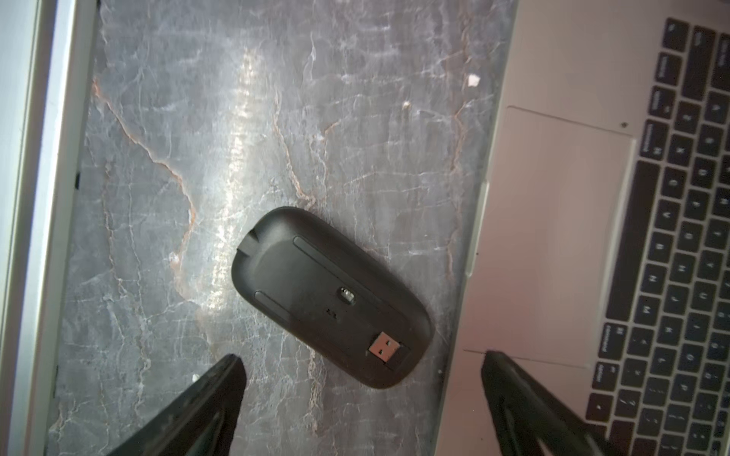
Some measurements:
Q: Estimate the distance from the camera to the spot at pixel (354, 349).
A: 13.6 cm
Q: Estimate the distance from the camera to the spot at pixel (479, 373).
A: 15.5 cm
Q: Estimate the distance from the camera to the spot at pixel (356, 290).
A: 13.3 cm
